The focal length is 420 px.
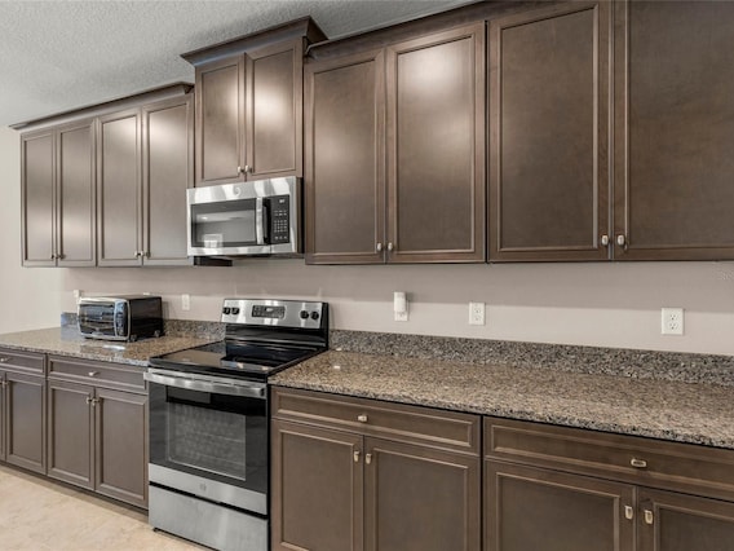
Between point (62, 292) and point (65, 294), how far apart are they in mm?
37

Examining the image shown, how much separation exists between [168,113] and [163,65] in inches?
16.1

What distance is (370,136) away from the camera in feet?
6.84

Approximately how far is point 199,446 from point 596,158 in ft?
7.34

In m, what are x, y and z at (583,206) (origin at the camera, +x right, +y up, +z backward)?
(0.86, 0.28, -1.73)

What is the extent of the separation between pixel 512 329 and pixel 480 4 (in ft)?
4.91

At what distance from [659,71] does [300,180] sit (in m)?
1.59

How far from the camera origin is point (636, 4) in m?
1.65

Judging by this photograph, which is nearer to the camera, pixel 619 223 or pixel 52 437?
pixel 619 223

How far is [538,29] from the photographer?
1780mm

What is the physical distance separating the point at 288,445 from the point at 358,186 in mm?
1273

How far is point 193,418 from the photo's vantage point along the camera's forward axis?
83.7 inches

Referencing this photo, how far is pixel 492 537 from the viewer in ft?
5.11

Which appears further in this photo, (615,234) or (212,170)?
(212,170)

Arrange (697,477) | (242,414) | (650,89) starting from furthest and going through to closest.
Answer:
1. (242,414)
2. (650,89)
3. (697,477)

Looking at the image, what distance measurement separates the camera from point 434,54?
6.41 ft

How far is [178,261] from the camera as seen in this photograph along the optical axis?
8.74ft

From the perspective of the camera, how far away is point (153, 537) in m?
2.20

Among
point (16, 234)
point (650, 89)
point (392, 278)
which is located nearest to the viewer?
point (650, 89)

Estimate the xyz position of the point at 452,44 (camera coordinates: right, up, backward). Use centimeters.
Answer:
(38, 104, -192)

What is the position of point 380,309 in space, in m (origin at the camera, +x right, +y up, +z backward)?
(0.08, -0.20, -2.45)

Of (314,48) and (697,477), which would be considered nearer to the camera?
(697,477)

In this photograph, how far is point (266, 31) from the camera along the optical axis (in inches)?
88.3
